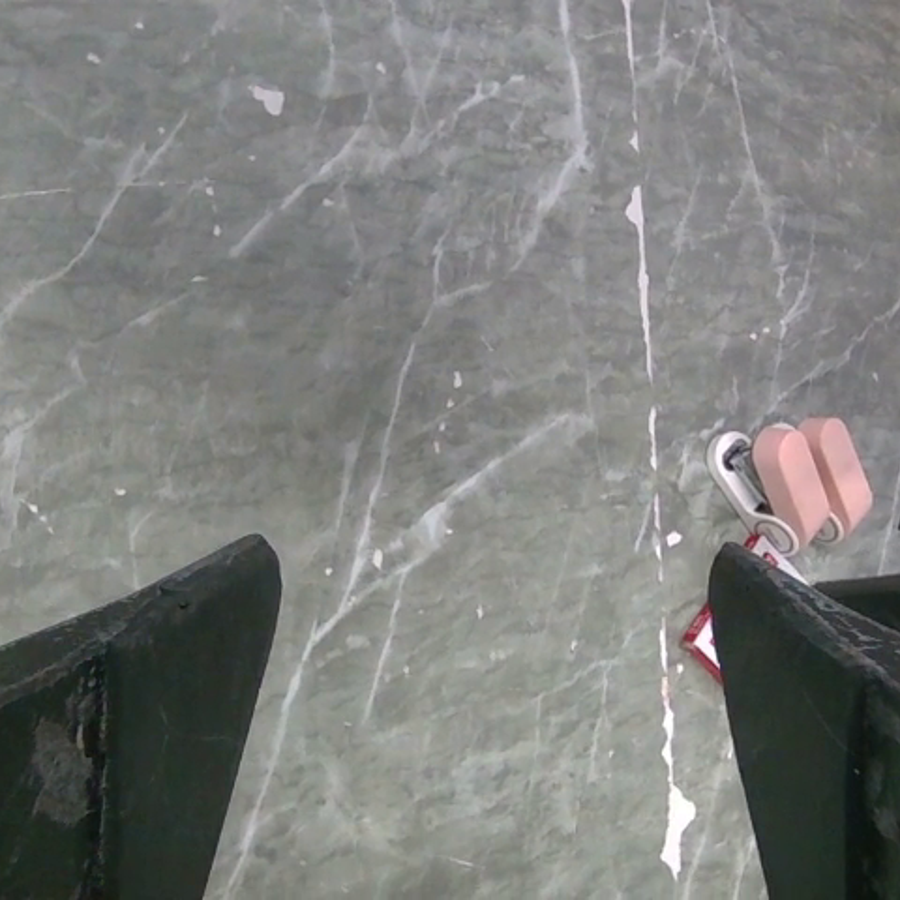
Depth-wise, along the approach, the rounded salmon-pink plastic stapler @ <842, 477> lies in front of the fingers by 16.0 cm.
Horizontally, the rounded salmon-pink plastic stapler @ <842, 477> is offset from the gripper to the right.
